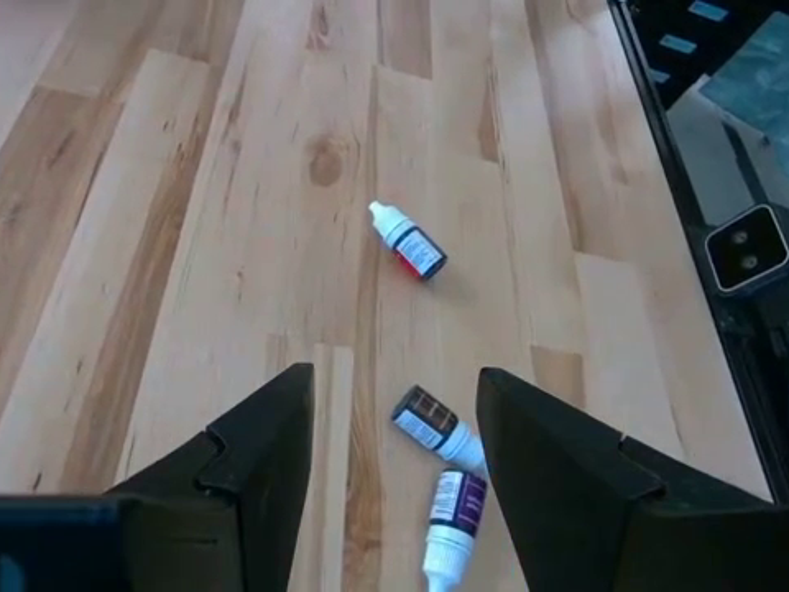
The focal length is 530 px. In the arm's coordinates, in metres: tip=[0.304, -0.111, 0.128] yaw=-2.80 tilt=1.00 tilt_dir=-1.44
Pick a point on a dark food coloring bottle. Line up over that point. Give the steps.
Dark food coloring bottle: pixel (457, 507)
Spot straight below the gripper: (287, 527)
Gap right in the image ≈ 0.064 m
Gap up in the image ≈ 0.008 m
Image right, in the arm's axes = (cos(yaw), sin(yaw)) = (cos(-2.80), sin(-2.80)) = (-0.942, -0.335)
Image up, in the arm's axes = (-sin(yaw), cos(yaw)) = (0.335, -0.942)
Move = gap right × image right + gap up × image up = 0.064 × (-0.942, -0.335) + 0.008 × (0.335, -0.942) = (-0.058, -0.029) m
New position = tip + move = (0.304, -0.111) + (-0.058, -0.029) = (0.246, -0.140) m
Length of the move = √((-0.058)² + (-0.029)²) = 0.065 m
Already lined up (within 0.02 m)? 0.065 ≥ 0.02, so no
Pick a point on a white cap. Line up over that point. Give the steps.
White cap: pixel (392, 222)
Spot straight below the gripper: (287, 527)
Gap right in the image ≈ 0.038 m
Gap up in the image ≈ 0.145 m
Image right, in the arm's axes = (cos(yaw), sin(yaw)) = (cos(-2.80), sin(-2.80)) = (-0.942, -0.335)
Image up, in the arm's axes = (-sin(yaw), cos(yaw)) = (0.335, -0.942)
Move = gap right × image right + gap up × image up = 0.038 × (-0.942, -0.335) + 0.145 × (0.335, -0.942) = (0.013, -0.149) m
New position = tip + move = (0.304, -0.111) + (0.013, -0.149) = (0.317, -0.260) m
Length of the move = √(0.013² + (-0.149)²) = 0.150 m
Already lined up (within 0.02 m)? 0.150 ≥ 0.02, so no
